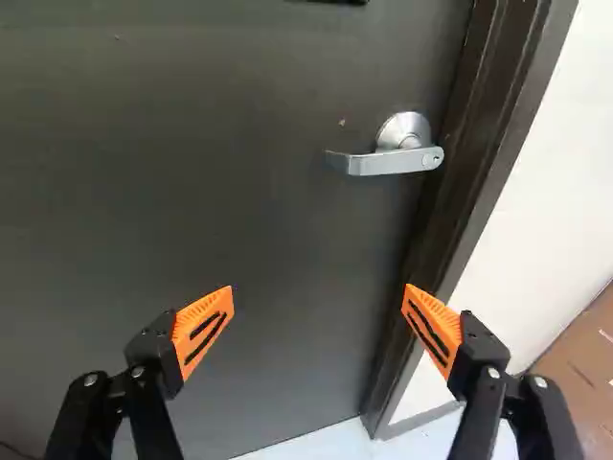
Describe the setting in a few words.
In front of a dark door
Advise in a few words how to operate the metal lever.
Grip it and press down
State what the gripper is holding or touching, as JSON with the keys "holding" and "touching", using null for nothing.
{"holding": null, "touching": null}
Q: distance between the closed door at x=239, y=201 and pixel x=242, y=119?
100 mm.
